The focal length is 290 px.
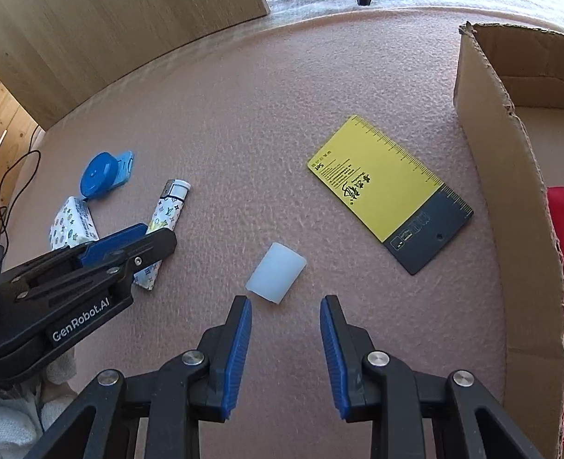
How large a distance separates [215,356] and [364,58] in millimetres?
222

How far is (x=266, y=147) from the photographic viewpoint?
0.623ft

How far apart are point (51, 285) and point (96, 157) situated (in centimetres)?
19.2

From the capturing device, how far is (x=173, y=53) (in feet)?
1.020

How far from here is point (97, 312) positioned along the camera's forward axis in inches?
3.98

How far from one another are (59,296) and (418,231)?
0.174m

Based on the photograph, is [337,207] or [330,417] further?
[337,207]

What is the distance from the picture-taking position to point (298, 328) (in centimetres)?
14.3

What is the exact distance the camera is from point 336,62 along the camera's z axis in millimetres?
198

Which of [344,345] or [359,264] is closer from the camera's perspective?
[344,345]

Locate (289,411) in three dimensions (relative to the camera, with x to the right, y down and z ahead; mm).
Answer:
(4, 95, 128)

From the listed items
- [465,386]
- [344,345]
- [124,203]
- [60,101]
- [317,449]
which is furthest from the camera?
[60,101]

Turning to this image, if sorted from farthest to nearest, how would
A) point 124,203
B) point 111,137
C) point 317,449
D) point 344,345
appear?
point 111,137, point 124,203, point 317,449, point 344,345

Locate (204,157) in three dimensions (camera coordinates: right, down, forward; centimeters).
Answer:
(-5.9, -5.5, 20.8)

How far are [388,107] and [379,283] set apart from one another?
4.48 inches

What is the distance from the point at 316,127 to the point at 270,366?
150 millimetres

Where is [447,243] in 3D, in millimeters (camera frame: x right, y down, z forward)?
(85, 7, 130)

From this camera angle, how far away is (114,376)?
0.064 meters

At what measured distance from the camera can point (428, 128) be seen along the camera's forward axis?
6.04 inches

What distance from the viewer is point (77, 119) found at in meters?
0.374

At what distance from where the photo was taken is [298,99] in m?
0.196

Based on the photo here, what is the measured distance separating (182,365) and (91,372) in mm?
193

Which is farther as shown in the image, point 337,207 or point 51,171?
point 51,171
